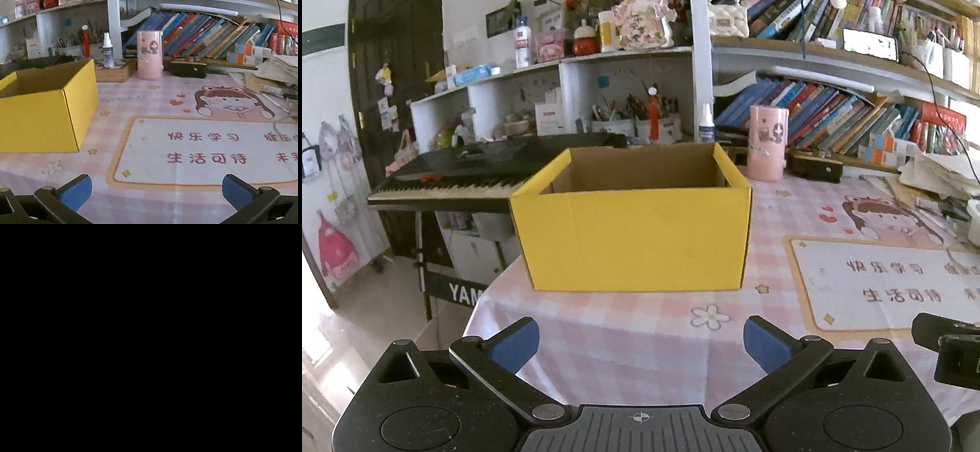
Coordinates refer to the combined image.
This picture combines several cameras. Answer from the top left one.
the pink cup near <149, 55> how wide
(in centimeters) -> 8 centimeters.
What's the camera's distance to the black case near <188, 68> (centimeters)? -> 67 centimeters.
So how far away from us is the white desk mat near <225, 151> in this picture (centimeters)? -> 34 centimeters.
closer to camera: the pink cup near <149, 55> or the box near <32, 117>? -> The box.
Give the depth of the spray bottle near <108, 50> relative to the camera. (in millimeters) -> 613 millimeters.
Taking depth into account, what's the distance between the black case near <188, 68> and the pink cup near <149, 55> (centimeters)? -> 14 centimeters.
